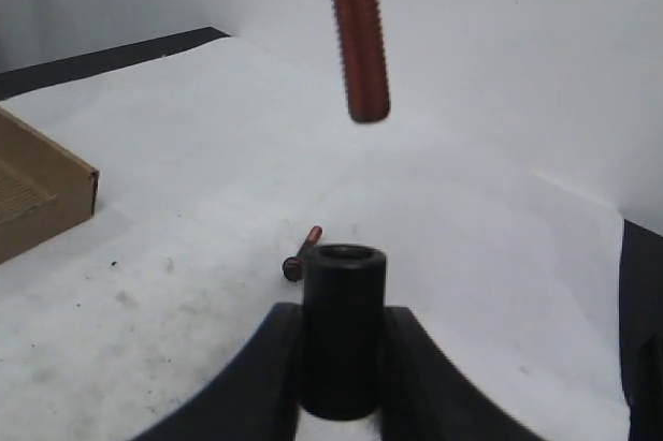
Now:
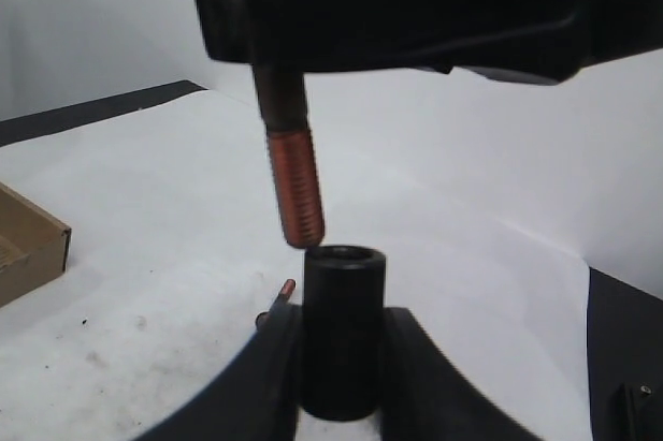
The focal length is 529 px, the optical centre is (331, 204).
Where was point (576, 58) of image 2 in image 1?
moved
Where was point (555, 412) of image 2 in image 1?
[583, 361]
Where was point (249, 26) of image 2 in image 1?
moved
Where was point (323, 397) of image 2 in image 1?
moved
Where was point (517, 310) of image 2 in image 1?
[547, 261]
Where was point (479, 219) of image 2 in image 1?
[510, 169]
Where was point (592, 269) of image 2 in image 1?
[627, 222]
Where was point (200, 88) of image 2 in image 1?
[224, 35]
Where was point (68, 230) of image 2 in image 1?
[95, 172]
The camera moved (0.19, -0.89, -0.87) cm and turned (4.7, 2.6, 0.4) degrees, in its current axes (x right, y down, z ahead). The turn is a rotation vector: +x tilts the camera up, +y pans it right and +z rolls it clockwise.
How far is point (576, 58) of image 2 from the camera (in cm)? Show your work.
Match in image 1: it moved, so can't triangulate
Depth: about 10.9 cm
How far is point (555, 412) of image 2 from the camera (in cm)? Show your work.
Match in image 1: (583, 361)
Lens distortion: small
With the camera's turn undone = (583, 361) rotated by (-4.7, -2.6, -0.4) degrees = (562, 404)
Disparity in y = 404 - 412 = -8 px, too small to triangulate
Depth: about 42.4 cm
